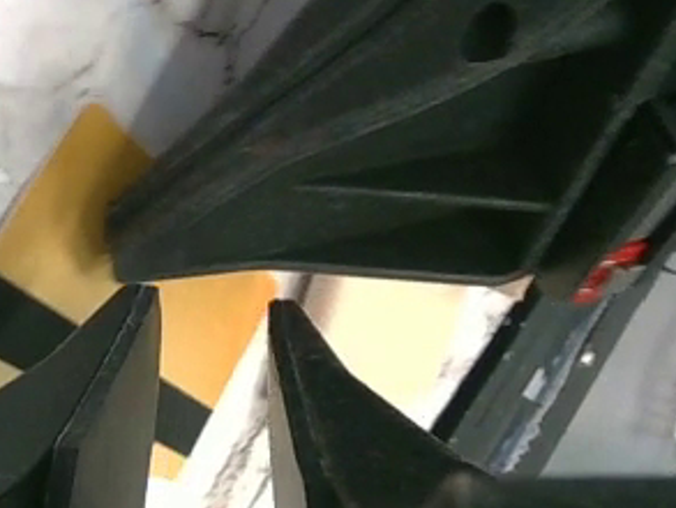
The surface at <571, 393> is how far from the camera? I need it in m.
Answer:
around 0.475 m
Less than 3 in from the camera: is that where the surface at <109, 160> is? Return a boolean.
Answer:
false
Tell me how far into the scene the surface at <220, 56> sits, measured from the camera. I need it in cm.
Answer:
around 18.1 cm
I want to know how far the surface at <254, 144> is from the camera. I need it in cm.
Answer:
around 14.7 cm
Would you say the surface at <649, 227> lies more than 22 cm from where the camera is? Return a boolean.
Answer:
false
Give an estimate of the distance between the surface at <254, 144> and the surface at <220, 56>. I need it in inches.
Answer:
around 1.6 in
